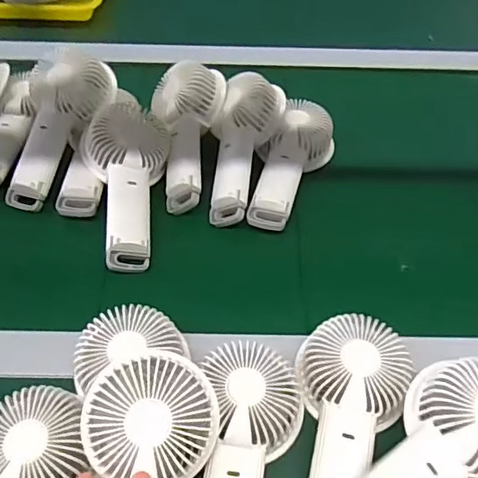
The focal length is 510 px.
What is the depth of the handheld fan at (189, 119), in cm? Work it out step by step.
Opposite edges: (203, 64), (167, 211)
True size ≈ 16.3 cm
Apparent size = √((203 − 167)² + (211 − 64)²) = 151 px
Distance from the camera = focal length × true size ÷ apparent size = 510 × 16.3 ÷ 151 = 55.1 cm
